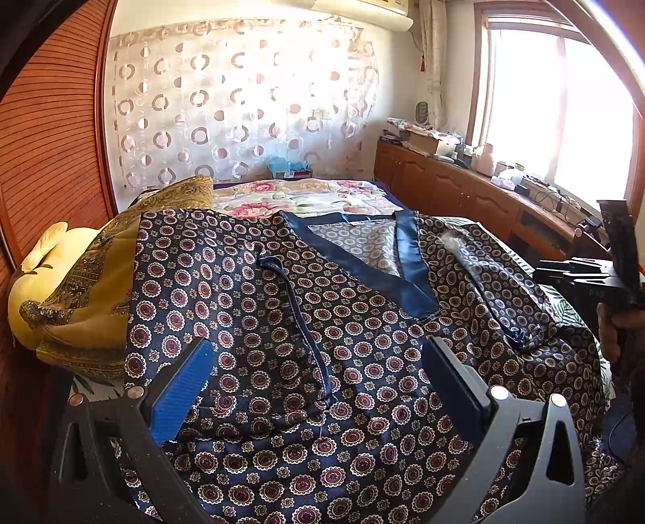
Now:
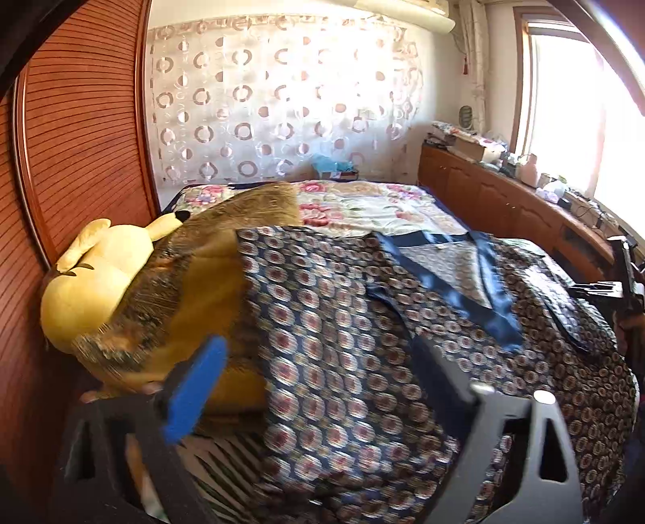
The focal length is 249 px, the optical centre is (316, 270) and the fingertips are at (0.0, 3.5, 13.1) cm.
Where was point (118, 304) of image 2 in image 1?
[60, 284]
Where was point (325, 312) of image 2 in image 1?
[205, 274]
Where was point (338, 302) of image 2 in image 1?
[223, 268]
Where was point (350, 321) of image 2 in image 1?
[233, 285]
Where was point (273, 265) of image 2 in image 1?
[162, 236]
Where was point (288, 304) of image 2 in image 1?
[166, 264]
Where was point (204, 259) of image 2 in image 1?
[121, 239]
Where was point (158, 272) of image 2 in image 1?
[89, 253]
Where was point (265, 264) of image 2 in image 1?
[155, 235]
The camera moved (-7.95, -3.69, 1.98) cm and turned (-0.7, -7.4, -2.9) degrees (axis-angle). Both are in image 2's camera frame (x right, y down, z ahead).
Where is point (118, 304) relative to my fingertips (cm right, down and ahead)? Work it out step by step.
Same point in image 1: (60, 284)
Lens distortion: too large to triangulate
Estimated depth ~ 19.3 cm
Right of the camera ~ -20.4 cm
Down from the camera ~ 3.5 cm
From the fingertips = (right, down, depth) - fingertips = (-20.4, 3.5, 19.3) - (0.0, 3.5, 13.1) = (-20.4, 0.0, 6.2) cm
Between the fingers? no
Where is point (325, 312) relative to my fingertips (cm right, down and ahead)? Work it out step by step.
Same point in image 1: (205, 274)
Lens distortion: too large to triangulate
Estimated depth ~ 19.5 cm
Right of the camera = (x - centre x) * depth / focal length = (325 - 316) * 19.5 / 249 = 0.7 cm
Down from the camera = (y - centre y) * depth / focal length = (312 - 270) * 19.5 / 249 = 3.3 cm
From the fingertips = (right, down, depth) - fingertips = (0.7, 3.3, 19.5) - (0.0, 3.5, 13.1) = (0.7, -0.2, 6.4) cm
Between the fingers? no
